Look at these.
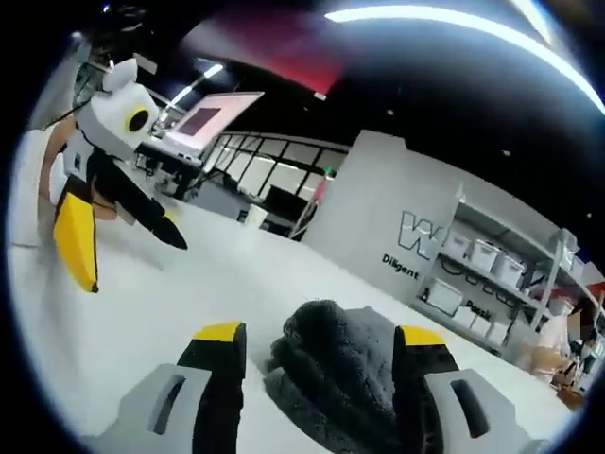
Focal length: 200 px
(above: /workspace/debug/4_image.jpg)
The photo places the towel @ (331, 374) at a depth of 0.1 m.
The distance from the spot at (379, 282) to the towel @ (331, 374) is 2.6 m.
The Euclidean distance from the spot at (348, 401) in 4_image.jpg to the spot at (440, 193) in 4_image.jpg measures 2.9 m.
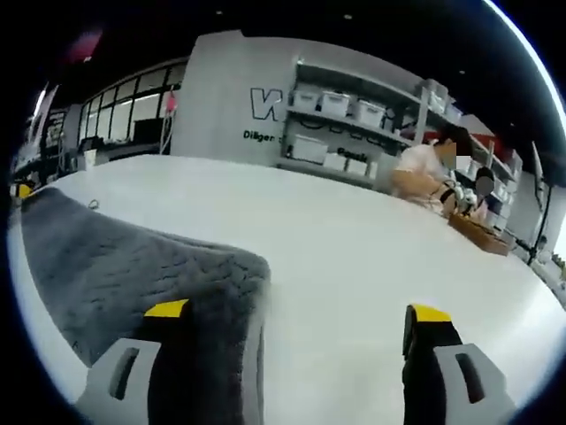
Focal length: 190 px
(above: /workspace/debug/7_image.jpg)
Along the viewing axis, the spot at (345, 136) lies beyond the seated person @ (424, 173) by 1.5 m.
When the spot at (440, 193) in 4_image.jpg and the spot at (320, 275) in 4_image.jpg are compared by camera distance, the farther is the spot at (440, 193) in 4_image.jpg.
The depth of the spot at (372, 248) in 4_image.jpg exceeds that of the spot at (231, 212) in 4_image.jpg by 0.5 m.
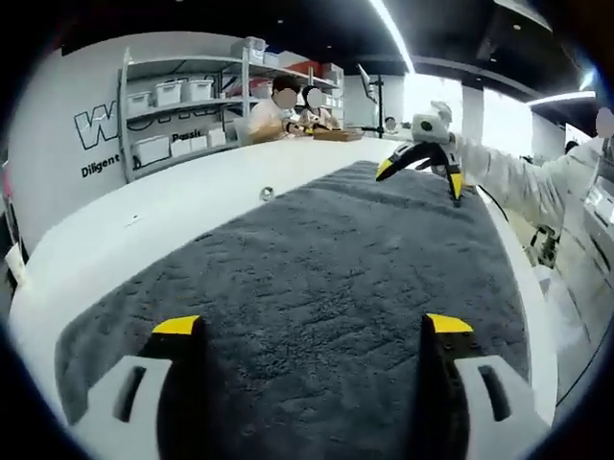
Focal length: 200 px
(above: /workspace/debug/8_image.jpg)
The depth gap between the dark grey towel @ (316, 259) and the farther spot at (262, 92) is 2.3 m.
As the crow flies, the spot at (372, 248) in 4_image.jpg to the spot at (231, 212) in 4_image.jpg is 1.9 m.
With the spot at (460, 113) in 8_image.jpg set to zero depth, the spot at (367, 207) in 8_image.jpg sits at -3.6 m.
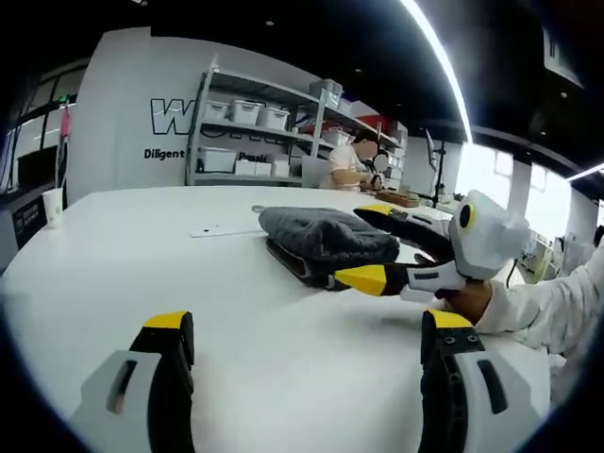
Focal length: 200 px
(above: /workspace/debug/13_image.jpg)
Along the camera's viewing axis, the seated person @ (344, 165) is 1.5 m out.
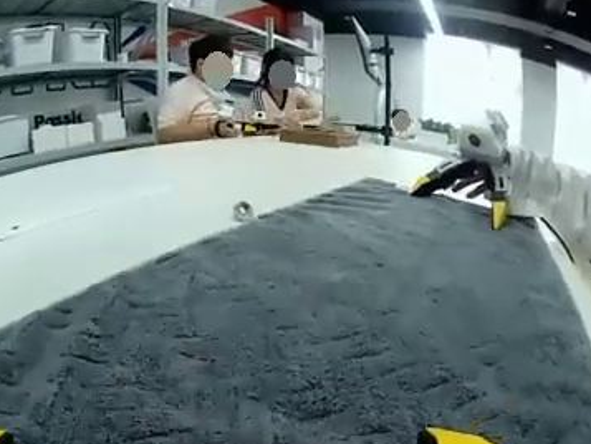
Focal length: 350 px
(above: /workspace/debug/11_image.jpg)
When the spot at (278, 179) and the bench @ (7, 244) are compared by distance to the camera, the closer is the bench @ (7, 244).
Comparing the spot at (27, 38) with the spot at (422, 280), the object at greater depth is the spot at (27, 38).
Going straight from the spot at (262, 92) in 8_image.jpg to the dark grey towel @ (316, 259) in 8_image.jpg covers 3.2 m.
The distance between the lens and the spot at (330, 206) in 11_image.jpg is 0.4 m.
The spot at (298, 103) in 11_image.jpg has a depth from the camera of 2.1 m.
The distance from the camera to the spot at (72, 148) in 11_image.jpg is 1.9 m.
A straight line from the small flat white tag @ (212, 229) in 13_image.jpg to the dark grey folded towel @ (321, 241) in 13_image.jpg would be 0.2 m long.
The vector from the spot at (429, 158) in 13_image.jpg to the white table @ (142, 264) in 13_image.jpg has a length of 2.2 m.
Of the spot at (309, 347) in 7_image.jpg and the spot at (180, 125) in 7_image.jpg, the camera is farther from the spot at (180, 125) in 7_image.jpg.
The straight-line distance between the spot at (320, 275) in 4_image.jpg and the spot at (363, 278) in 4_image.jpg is 2.2 m.
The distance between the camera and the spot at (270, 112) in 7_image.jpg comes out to 2.2 m.
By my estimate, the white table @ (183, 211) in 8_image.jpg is 0.3 m from the camera.
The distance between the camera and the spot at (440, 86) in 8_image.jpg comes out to 3.8 m.
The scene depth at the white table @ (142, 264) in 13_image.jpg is 0.2 m.
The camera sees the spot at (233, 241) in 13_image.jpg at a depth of 0.3 m.
